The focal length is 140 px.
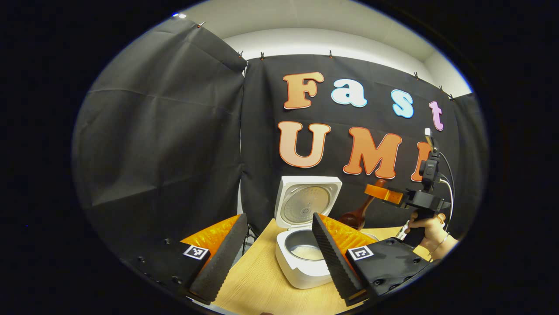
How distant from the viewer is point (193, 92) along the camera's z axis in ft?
1.701

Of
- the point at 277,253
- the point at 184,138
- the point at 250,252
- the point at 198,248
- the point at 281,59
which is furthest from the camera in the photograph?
the point at 281,59

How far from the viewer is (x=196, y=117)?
579 mm

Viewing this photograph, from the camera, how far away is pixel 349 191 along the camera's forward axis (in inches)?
30.81

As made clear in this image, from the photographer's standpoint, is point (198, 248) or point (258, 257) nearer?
point (198, 248)

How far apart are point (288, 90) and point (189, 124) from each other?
0.676 metres

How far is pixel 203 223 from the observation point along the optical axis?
2.081 ft

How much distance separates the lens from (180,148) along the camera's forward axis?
50.7 centimetres

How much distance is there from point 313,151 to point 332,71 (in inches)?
26.26

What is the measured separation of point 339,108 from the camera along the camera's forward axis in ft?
2.518

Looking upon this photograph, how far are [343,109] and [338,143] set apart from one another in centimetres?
25.1

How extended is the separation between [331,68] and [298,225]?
1.106 meters

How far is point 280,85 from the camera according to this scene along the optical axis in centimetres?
86.6

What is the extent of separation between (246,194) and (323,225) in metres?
0.969

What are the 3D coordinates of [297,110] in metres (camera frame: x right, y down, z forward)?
(0.116, -0.363, 0.853)

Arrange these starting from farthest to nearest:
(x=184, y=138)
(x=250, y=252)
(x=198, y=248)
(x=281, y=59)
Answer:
(x=281, y=59) → (x=184, y=138) → (x=250, y=252) → (x=198, y=248)

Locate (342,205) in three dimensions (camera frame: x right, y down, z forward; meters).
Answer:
(0.410, 0.345, 0.802)

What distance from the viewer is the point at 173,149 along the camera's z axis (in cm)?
47.0

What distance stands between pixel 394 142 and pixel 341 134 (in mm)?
379

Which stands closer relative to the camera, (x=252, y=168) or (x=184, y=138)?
(x=184, y=138)

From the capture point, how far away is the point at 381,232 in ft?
1.943

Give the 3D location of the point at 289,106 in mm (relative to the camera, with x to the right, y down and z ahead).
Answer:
(68, -392, 865)

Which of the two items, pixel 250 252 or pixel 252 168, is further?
pixel 252 168
